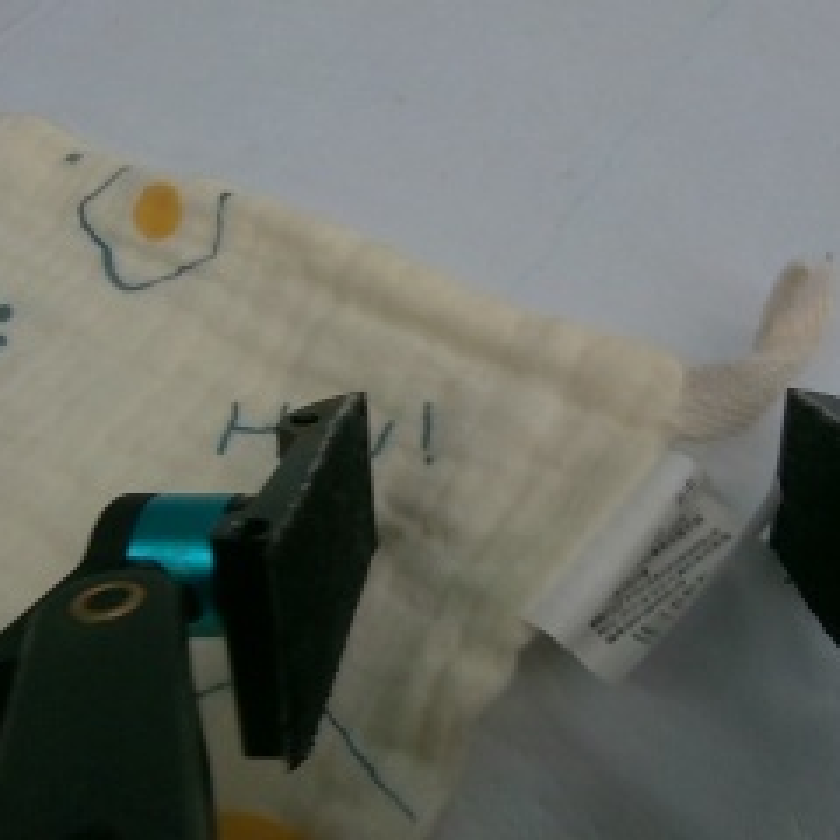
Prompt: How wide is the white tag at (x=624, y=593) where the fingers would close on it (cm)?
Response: 1.5 cm

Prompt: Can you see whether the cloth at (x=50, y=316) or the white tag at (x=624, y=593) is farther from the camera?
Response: the cloth

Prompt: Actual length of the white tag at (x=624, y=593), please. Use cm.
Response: 2.8 cm

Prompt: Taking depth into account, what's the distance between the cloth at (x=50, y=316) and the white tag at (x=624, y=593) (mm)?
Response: 103 mm

